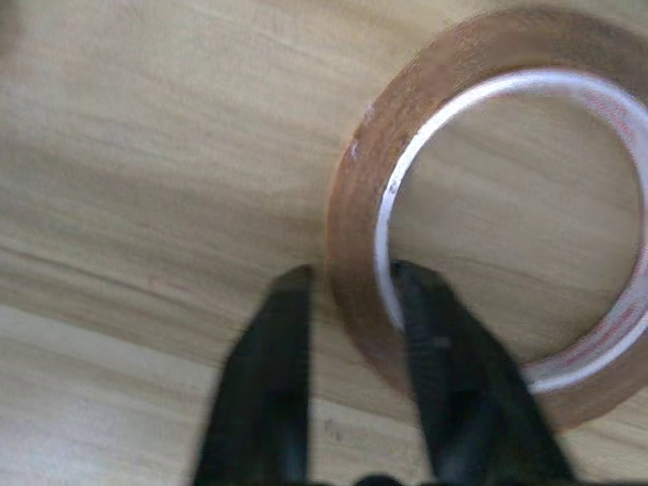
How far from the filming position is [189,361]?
4.44 inches

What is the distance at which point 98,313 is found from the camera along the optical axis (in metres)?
0.109

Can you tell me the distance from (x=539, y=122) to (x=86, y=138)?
0.403 ft

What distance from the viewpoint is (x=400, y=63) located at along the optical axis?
0.106 metres

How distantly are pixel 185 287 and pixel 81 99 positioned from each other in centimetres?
5.5

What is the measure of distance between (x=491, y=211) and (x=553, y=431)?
0.216 feet

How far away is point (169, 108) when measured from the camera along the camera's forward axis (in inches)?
4.01

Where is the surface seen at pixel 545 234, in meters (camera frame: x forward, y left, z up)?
(0.119, -0.068, 0.003)

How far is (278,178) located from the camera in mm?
108

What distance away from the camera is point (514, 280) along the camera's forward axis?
12.1cm

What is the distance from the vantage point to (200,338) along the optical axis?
0.368 ft

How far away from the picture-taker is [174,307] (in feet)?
0.361

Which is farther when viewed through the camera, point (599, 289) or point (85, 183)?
point (599, 289)

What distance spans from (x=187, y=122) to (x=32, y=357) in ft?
0.256

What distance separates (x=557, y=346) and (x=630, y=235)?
41mm

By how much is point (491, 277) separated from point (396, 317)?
0.037 meters

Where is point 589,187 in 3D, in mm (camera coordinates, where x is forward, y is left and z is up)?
(117, -80, 17)

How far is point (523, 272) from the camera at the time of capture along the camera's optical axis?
12.0 centimetres

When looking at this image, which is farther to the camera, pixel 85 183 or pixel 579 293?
pixel 579 293

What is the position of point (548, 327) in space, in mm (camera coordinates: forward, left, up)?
(122, -70, -26)

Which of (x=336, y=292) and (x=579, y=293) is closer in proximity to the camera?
(x=336, y=292)
